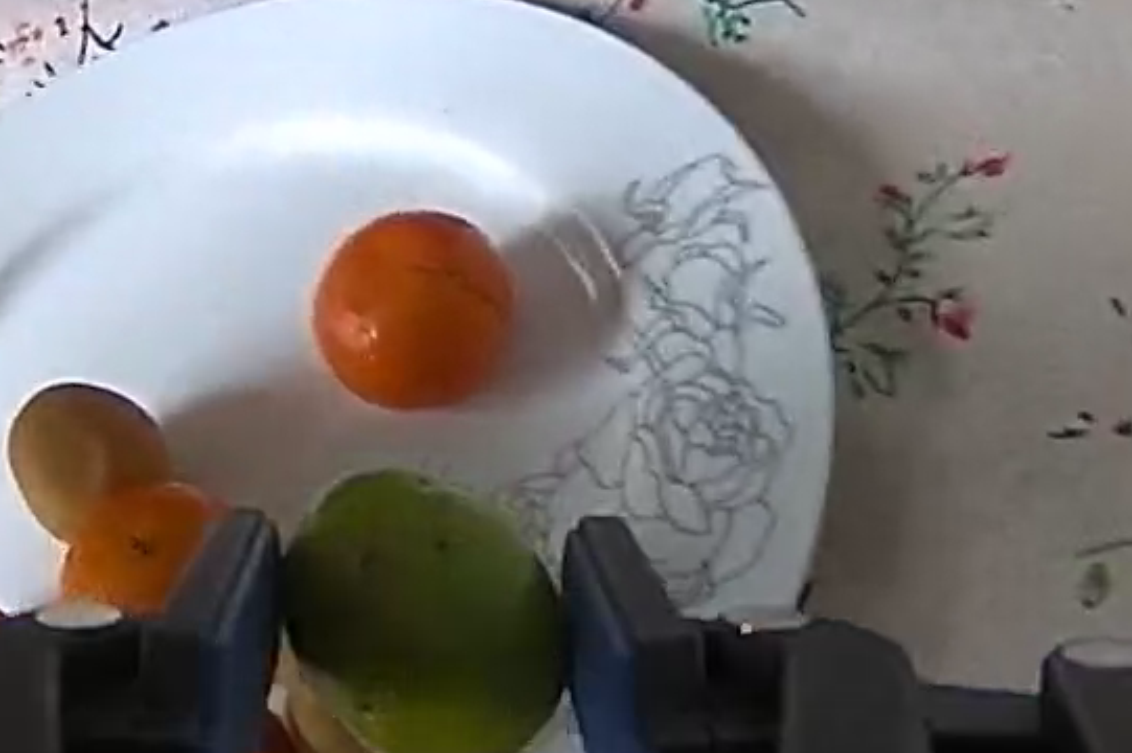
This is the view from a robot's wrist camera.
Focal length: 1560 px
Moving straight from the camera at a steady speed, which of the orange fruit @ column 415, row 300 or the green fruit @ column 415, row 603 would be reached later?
the orange fruit
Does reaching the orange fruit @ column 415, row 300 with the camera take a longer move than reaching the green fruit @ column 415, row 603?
yes
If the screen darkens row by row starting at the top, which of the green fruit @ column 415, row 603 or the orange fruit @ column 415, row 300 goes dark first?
the orange fruit
